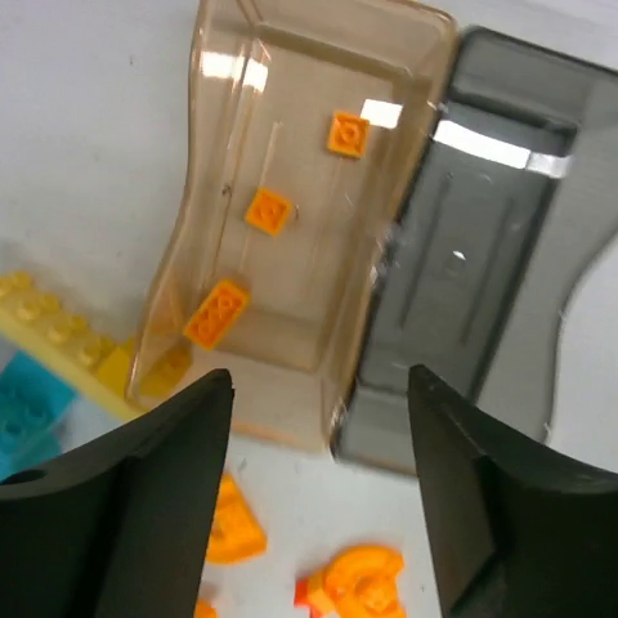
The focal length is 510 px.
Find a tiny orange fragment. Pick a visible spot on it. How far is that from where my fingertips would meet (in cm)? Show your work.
Where the fingertips would meet: pixel (319, 378), depth ≈ 14.9 cm
Tiny orange fragment: pixel (227, 299), depth ≈ 23.6 cm
Ahead = object depth − fingertip depth = 23.6 − 14.9 = 8.7 cm
Right of the fingertips ≈ -4.6 cm
Down from the fingertips ≈ -2.5 cm
Total distance = √(ahead² + right² + down²) = √(8.7² + (-4.6)² + (-2.5)²) = 10.2 cm
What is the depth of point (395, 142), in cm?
22.5
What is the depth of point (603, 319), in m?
0.250
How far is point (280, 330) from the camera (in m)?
0.250
